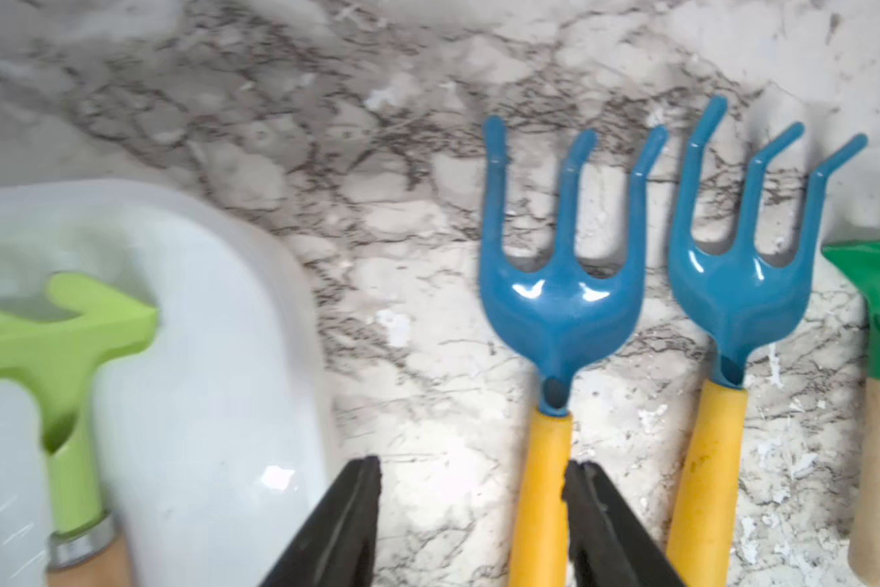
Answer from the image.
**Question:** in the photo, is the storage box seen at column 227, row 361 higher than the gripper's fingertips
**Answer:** Yes

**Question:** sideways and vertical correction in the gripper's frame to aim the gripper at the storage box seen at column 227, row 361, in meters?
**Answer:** 0.098 m left, 0.039 m down

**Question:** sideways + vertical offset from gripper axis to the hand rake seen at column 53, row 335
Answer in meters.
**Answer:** 0.155 m left, 0.020 m down

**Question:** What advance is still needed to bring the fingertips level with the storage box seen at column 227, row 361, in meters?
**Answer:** Approximately 0.077 m

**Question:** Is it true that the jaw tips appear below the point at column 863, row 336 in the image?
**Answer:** Yes

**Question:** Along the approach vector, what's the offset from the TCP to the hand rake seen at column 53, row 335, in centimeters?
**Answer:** Approximately 6.9 cm

